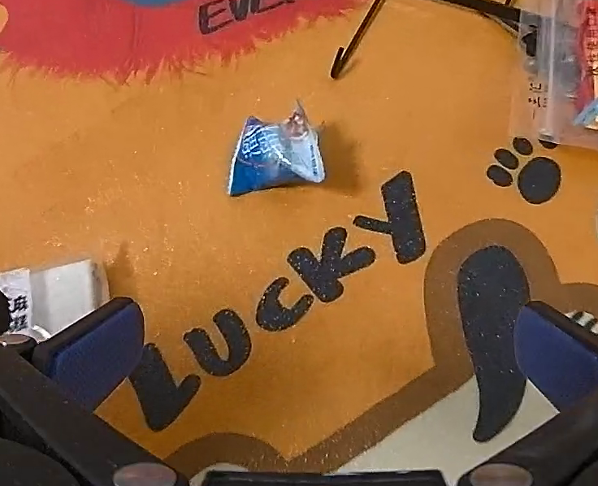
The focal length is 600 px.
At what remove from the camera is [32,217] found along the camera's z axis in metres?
0.341

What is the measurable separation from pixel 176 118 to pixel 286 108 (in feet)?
0.219

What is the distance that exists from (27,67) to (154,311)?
0.217 metres

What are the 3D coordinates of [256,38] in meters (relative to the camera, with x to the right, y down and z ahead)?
(-0.028, -0.129, 0.370)

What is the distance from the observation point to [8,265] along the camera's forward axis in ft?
1.083

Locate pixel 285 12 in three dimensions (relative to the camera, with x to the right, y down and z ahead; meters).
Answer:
(-0.009, -0.149, 0.375)

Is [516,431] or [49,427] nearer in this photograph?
[49,427]

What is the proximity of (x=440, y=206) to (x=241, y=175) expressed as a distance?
0.106 metres

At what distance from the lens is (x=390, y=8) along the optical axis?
365 mm

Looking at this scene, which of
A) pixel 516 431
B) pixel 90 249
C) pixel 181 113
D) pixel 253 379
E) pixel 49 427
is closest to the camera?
pixel 49 427

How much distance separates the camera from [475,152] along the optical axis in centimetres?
31.8

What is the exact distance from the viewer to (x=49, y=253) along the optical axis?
330mm

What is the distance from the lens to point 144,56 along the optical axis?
37.8cm

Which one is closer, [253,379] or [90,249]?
[253,379]

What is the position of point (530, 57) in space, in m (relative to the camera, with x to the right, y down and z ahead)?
(0.131, -0.102, 0.313)

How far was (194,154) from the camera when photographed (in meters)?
0.342

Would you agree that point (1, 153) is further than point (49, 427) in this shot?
Yes

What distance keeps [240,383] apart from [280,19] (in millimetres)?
229

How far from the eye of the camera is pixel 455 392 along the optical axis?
0.272 metres

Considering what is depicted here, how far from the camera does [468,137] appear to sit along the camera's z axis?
1.057 ft

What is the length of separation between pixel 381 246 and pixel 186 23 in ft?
0.671

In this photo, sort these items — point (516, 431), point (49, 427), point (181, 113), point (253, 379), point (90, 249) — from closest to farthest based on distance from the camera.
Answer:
point (49, 427) < point (516, 431) < point (253, 379) < point (90, 249) < point (181, 113)

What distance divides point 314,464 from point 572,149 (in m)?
0.214
